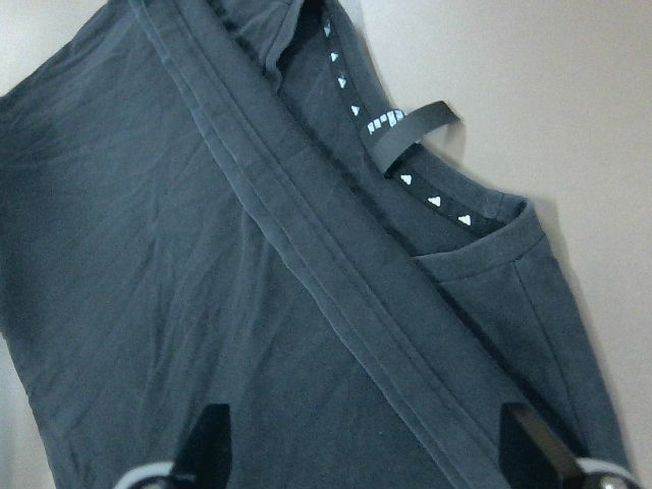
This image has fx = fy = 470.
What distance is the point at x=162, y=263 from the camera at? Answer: Approximately 33.6 cm
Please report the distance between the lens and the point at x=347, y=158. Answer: Approximately 28.6 cm
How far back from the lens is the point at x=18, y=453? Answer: Approximately 35.7 cm
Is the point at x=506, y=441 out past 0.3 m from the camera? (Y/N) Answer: N
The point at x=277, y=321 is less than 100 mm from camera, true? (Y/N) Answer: N
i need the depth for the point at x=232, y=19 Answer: Approximately 36.2 cm
